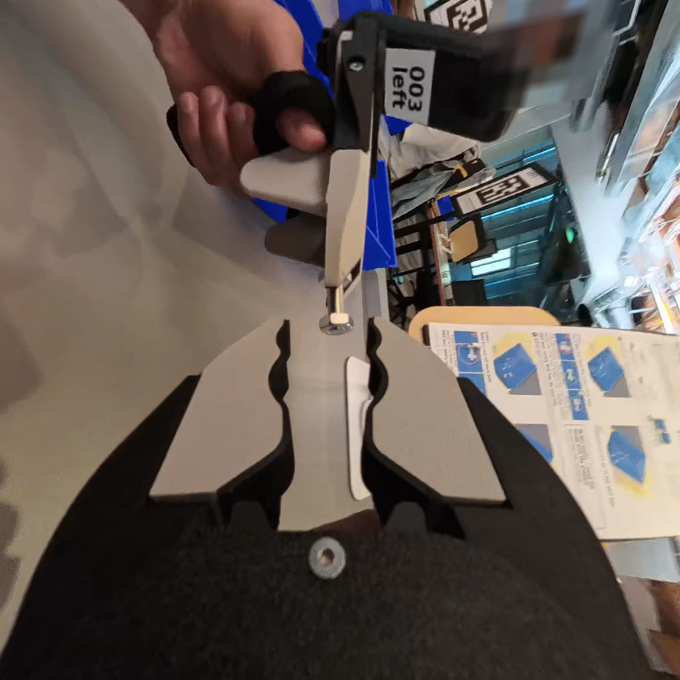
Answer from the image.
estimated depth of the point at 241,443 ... 7 cm
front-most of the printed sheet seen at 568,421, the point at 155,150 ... The point at 155,150
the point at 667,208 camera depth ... 391 cm
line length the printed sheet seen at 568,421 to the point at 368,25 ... 49 cm
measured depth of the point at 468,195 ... 124 cm
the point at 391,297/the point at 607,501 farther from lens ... The point at 391,297
